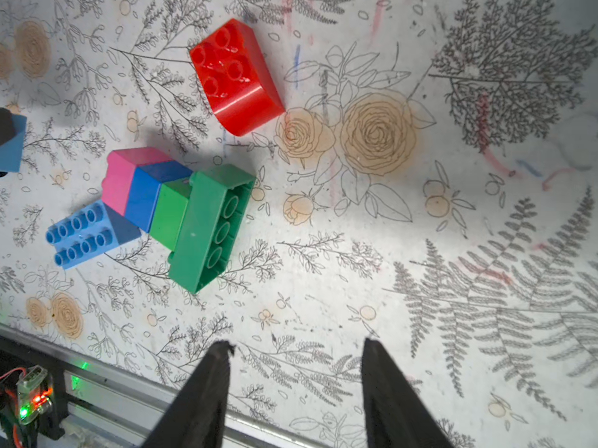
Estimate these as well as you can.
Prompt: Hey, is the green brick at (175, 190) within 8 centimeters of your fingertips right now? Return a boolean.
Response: False

